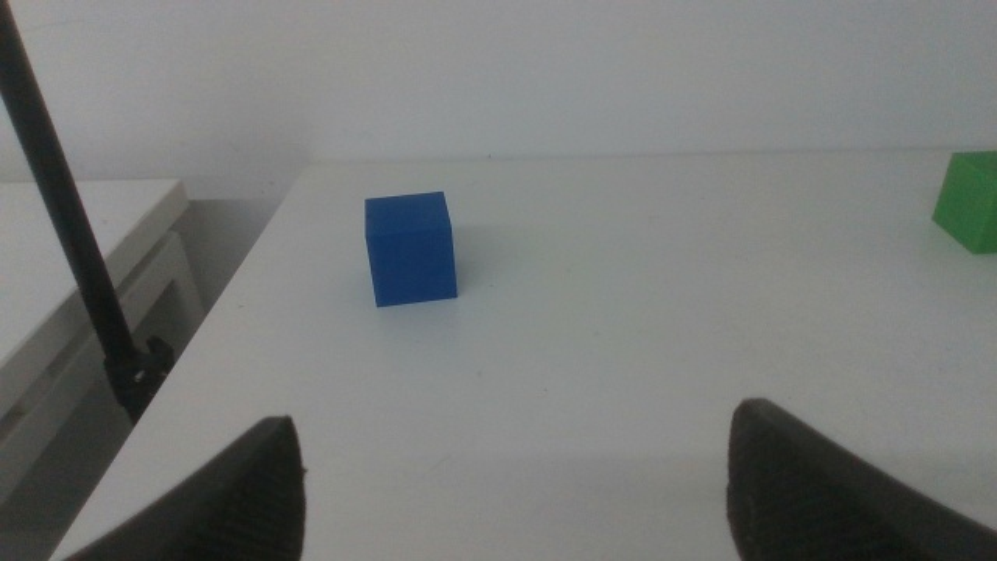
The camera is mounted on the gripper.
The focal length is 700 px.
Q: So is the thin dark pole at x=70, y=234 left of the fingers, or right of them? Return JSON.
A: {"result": "left"}
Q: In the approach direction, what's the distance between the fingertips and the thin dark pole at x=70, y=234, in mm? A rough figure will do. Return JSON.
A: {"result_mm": 324}
